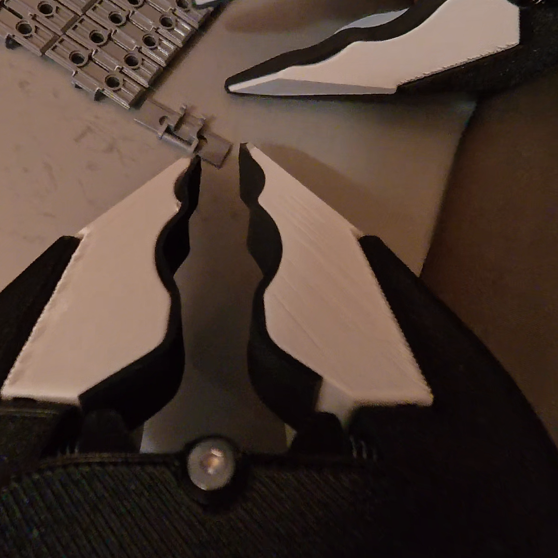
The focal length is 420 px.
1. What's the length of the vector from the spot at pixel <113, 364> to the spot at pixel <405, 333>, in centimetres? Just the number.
5.0
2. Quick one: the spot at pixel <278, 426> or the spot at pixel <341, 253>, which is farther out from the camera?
spot at pixel <278, 426>
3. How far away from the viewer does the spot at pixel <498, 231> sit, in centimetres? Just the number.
18.2
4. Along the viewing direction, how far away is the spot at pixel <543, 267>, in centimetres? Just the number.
17.5
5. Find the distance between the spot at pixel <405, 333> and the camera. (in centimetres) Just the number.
8.1
